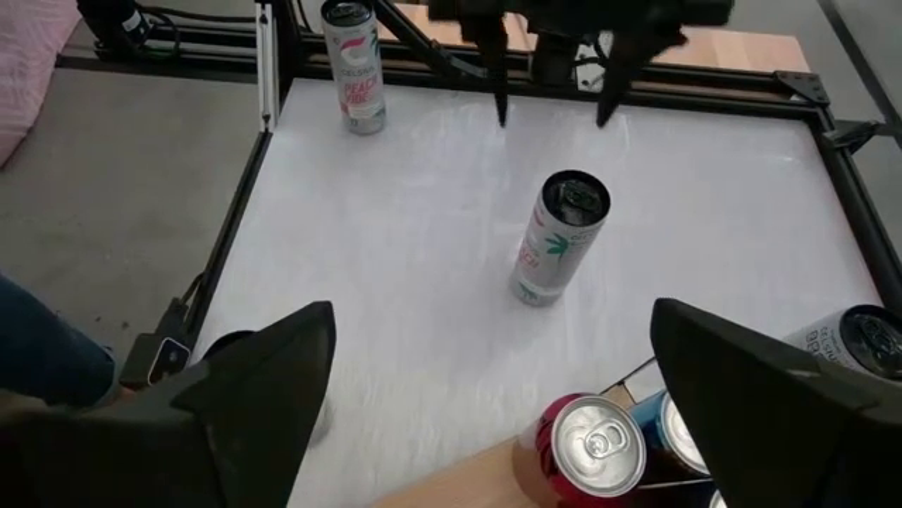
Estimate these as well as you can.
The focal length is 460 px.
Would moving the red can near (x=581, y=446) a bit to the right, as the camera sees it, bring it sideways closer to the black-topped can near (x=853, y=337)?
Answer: yes
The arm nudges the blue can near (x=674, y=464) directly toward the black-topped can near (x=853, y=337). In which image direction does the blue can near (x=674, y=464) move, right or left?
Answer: right
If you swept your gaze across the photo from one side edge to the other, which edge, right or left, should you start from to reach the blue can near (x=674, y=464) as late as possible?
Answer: left
